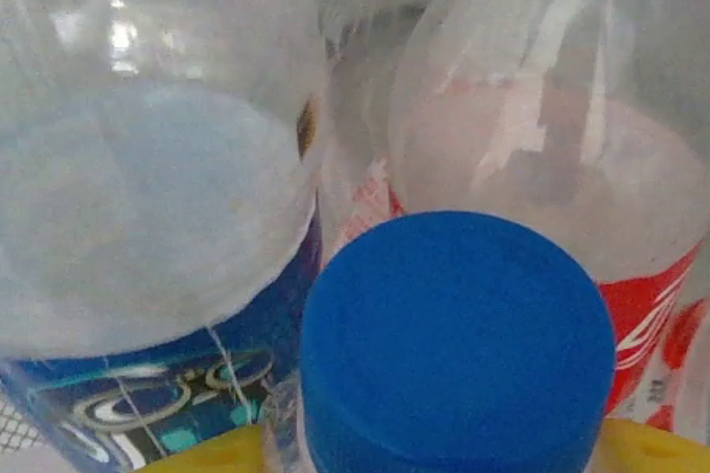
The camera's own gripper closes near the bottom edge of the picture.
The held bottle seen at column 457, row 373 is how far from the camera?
2.3 inches.
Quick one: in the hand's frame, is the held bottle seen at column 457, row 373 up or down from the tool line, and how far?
Up: 1.3 inches.
